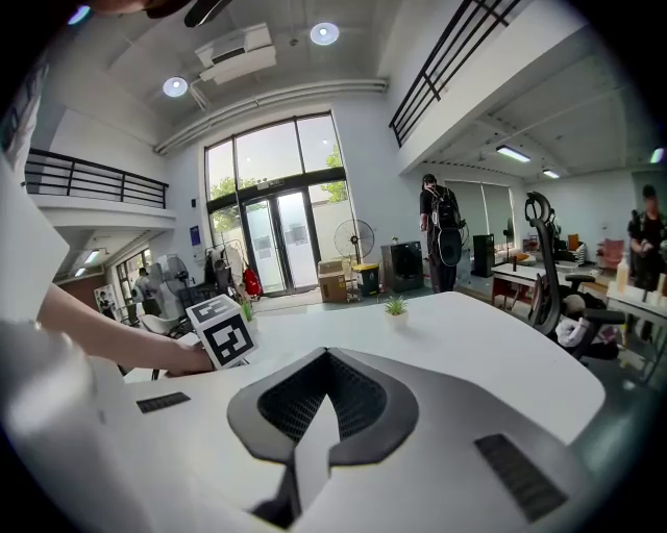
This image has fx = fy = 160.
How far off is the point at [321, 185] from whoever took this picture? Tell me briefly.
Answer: The distance from the camera to the point at [321, 185] is 3.23 m.
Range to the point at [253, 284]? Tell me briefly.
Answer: In this image, the depth of the point at [253, 284] is roughly 3.13 m.
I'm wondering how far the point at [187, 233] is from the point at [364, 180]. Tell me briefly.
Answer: Going straight from the point at [364, 180] to the point at [187, 233] covers 4.16 m.
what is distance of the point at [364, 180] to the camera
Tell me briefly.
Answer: The camera sees the point at [364, 180] at a depth of 2.98 m.
